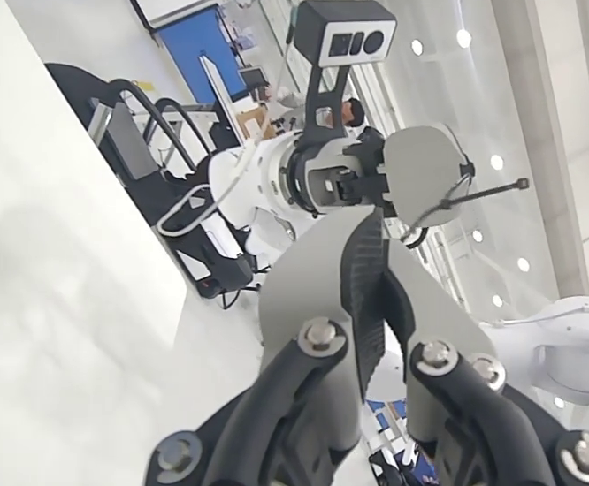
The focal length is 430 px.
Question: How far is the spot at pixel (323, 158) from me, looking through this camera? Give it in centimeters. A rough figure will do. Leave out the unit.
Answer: 28

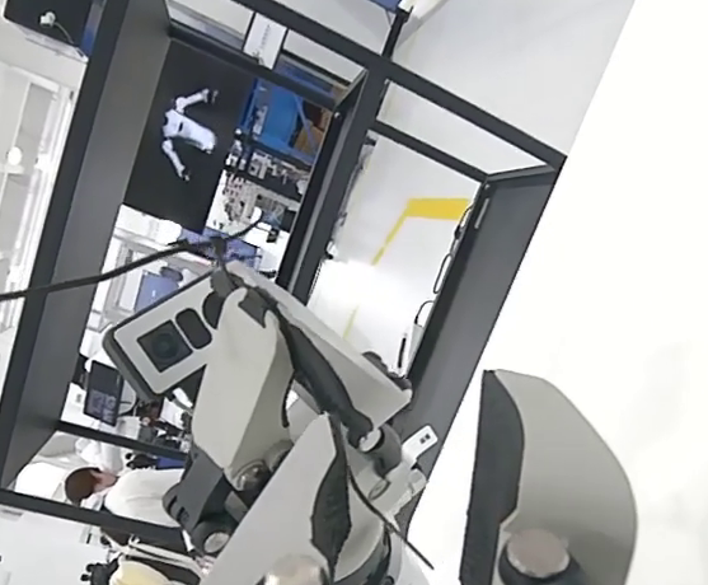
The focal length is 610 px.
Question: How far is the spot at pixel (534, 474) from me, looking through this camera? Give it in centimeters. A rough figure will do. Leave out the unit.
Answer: 9

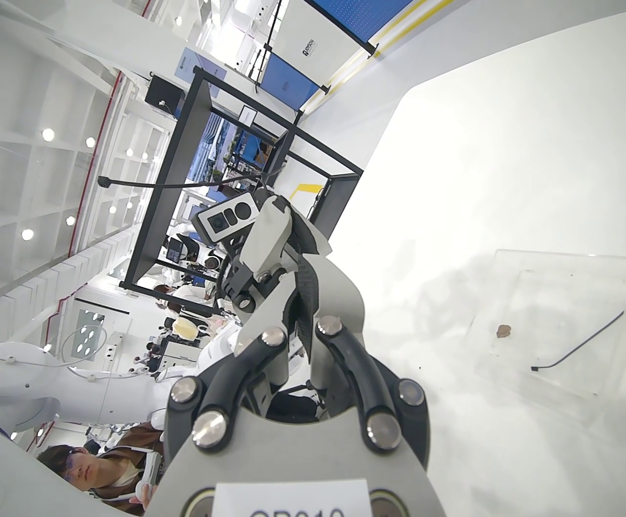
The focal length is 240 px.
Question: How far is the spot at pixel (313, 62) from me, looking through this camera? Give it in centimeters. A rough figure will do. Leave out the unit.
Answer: 294

